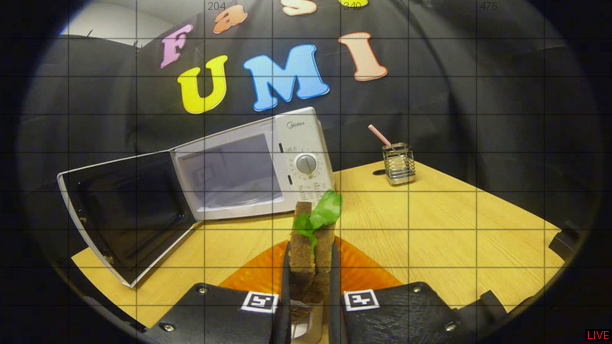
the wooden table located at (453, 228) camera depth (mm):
220
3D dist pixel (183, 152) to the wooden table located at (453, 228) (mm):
585
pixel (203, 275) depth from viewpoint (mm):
248
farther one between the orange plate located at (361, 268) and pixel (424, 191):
pixel (424, 191)
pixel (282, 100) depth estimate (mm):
807
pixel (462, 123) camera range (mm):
595
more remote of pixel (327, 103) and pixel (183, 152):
pixel (327, 103)
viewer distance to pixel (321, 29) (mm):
710
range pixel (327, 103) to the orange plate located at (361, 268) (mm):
792
